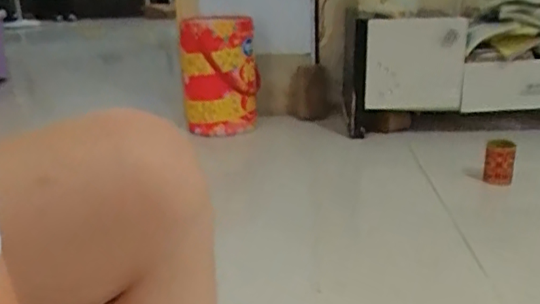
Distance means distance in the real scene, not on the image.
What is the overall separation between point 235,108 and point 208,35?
0.275 metres

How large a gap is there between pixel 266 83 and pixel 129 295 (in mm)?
1843

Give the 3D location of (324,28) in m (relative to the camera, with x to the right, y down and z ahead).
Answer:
(0.192, -0.439, 1.925)

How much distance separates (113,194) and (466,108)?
1.496 m

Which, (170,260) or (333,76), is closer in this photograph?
(170,260)

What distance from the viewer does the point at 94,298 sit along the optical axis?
0.406 metres

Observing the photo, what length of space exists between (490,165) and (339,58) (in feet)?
2.099

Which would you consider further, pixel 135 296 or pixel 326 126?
pixel 326 126

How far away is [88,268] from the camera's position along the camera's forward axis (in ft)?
1.308

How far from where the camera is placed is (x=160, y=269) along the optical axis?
1.290 feet

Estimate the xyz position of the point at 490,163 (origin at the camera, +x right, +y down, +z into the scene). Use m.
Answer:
(0.575, 0.031, 1.414)

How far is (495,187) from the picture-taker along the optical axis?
1.469 meters

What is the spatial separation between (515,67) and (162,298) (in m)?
1.284

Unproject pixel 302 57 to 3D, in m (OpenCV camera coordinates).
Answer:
(0.119, -0.347, 1.991)

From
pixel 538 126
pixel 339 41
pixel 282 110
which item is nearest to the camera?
pixel 538 126

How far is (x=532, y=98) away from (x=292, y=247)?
81.5 centimetres

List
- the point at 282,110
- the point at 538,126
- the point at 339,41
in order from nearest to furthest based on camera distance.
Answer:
the point at 538,126 → the point at 339,41 → the point at 282,110

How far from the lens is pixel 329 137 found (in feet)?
6.133

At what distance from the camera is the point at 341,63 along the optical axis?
181.5 centimetres

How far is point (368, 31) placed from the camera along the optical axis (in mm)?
1583

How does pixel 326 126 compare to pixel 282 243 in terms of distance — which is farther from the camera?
pixel 326 126

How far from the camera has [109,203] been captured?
14.95 inches

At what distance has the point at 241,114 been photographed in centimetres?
184.1
